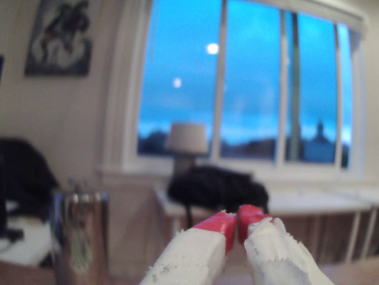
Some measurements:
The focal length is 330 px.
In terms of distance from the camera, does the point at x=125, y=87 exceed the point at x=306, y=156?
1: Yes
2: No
2
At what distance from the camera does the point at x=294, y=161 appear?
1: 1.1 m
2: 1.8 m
2
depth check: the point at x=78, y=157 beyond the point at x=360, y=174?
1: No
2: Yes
1
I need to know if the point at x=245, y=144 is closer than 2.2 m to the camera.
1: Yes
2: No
1
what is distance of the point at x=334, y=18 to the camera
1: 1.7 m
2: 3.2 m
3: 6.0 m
1
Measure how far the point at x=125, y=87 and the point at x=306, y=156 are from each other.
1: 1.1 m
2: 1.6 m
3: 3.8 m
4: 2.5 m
1
